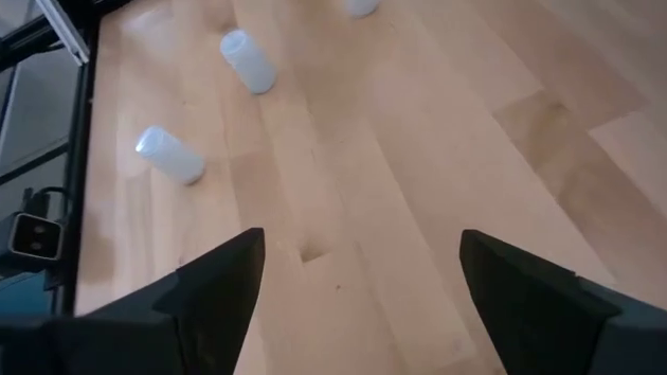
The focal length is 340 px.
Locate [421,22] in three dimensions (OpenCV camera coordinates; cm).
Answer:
(9.0, -16.8, 35.2)

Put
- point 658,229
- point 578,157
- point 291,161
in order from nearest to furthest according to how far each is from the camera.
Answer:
point 658,229
point 578,157
point 291,161

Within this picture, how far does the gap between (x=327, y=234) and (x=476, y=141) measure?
0.464 feet

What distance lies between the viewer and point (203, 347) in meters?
0.066

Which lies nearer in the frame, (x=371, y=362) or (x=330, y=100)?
(x=371, y=362)

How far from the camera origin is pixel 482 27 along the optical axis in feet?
1.071

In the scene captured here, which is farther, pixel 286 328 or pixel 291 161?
pixel 291 161

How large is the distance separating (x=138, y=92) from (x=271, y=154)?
0.810 ft

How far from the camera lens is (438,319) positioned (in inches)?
9.08

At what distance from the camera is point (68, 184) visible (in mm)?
410

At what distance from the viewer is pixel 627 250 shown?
21.6 centimetres

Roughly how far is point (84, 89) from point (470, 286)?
23.07 inches

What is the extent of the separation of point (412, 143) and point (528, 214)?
0.104 m

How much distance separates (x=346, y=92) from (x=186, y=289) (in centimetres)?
30.1

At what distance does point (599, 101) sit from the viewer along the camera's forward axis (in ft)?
0.858

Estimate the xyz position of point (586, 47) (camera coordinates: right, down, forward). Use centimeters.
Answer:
(20.9, -11.6, 28.5)

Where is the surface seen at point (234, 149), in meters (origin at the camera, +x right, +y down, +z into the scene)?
(-0.101, -0.038, 0.354)

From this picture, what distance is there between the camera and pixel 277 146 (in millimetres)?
338

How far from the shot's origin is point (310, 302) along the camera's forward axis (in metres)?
0.261

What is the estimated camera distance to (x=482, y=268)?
0.094 metres

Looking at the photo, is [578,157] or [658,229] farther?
[578,157]

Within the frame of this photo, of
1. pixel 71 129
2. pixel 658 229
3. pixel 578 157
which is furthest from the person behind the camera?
pixel 71 129

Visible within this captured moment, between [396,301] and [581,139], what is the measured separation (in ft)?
0.593
